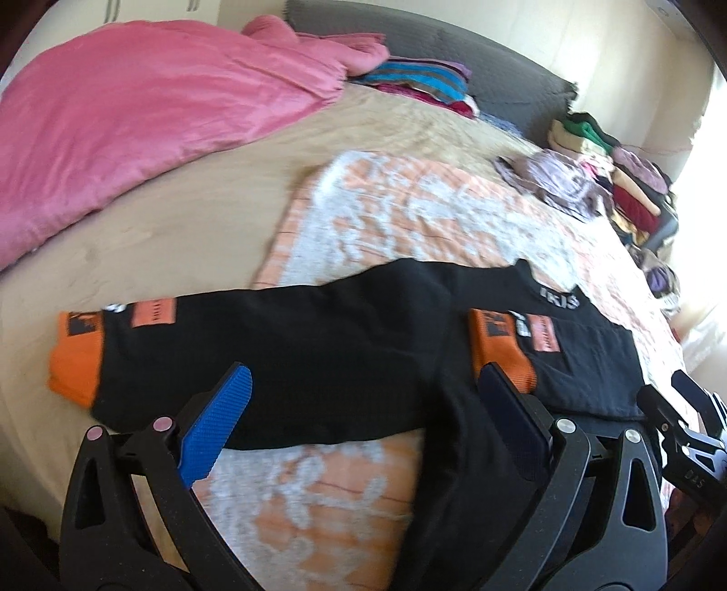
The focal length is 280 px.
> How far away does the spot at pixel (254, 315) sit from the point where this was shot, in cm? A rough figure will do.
21
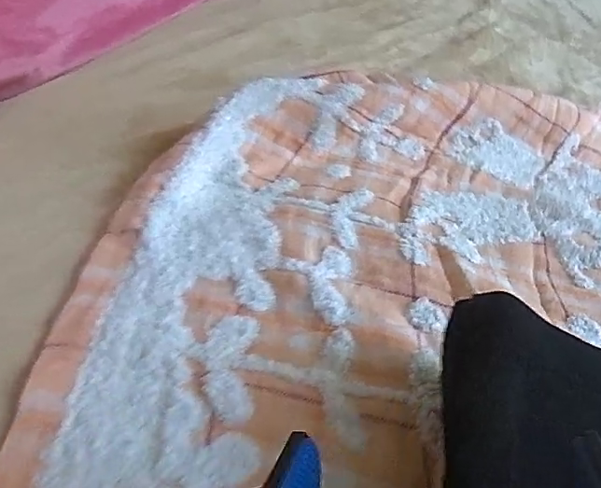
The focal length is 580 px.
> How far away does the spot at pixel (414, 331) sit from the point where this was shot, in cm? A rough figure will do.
23
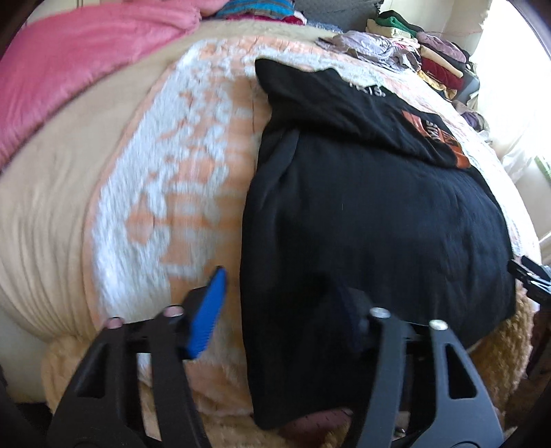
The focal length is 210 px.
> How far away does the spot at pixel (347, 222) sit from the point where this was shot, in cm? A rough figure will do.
14
